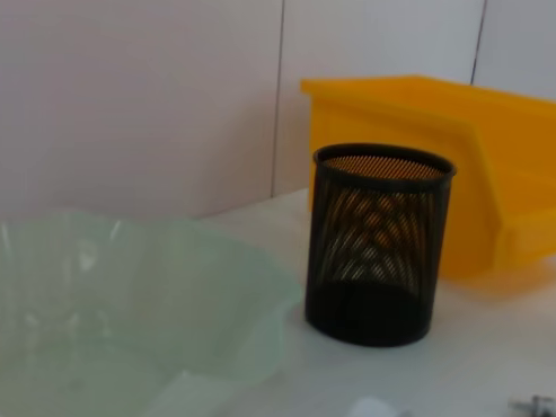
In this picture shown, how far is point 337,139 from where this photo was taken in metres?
0.557

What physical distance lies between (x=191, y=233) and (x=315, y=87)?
0.671 ft

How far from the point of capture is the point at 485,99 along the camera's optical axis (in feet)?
1.918

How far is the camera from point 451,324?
1.419 feet

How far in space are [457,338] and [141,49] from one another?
0.959ft

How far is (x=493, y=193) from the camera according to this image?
0.436 m

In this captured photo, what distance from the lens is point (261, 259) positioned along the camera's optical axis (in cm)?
37.2

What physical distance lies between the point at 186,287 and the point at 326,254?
83mm

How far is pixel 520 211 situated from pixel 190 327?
311mm

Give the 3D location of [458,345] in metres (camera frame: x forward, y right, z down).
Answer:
(0.406, 0.107, 0.081)

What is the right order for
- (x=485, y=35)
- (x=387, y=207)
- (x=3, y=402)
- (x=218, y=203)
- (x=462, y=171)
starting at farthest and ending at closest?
(x=485, y=35) → (x=218, y=203) → (x=462, y=171) → (x=387, y=207) → (x=3, y=402)

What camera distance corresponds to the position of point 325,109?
56.1cm

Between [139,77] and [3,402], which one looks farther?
[139,77]

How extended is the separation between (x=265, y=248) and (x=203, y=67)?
151mm

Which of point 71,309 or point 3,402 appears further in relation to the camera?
point 71,309

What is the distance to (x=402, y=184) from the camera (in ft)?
1.194

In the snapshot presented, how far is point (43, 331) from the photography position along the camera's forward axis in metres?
0.382

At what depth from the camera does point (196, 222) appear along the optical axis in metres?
0.579

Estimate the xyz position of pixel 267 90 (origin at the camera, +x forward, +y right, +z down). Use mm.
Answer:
(610, -9, -104)

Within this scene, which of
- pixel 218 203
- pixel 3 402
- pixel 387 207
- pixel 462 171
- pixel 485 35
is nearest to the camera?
pixel 3 402

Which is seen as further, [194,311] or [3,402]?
[194,311]

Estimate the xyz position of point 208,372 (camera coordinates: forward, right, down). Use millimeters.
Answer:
(351, -36, 84)

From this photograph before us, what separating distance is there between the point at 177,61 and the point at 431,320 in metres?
0.266
